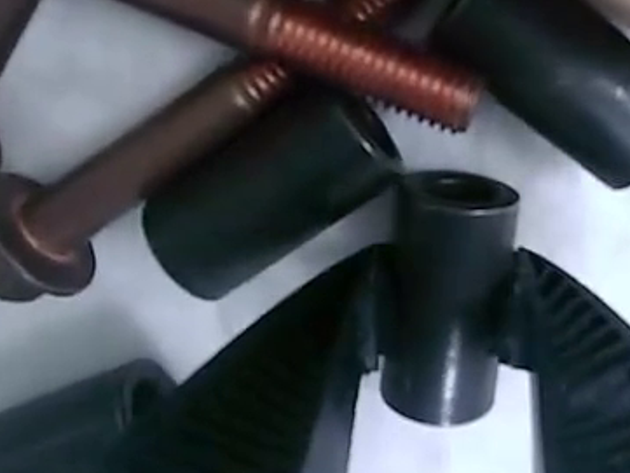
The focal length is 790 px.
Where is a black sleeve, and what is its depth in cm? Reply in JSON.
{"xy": [445, 320], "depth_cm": 11.5}
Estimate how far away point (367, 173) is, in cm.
10.7
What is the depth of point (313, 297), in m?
0.11
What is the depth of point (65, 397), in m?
0.12
